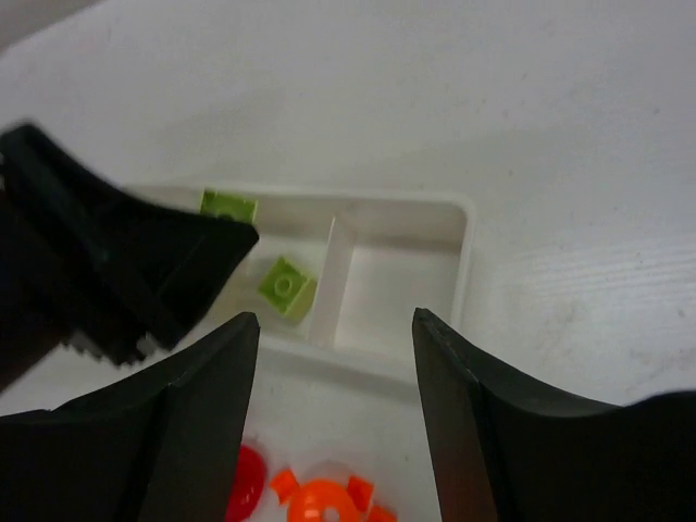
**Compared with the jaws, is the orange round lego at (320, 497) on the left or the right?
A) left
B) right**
A

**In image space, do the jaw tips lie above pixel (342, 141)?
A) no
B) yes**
A

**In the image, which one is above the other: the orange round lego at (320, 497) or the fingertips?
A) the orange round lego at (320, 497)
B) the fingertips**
B

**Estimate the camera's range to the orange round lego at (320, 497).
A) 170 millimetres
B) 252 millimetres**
B

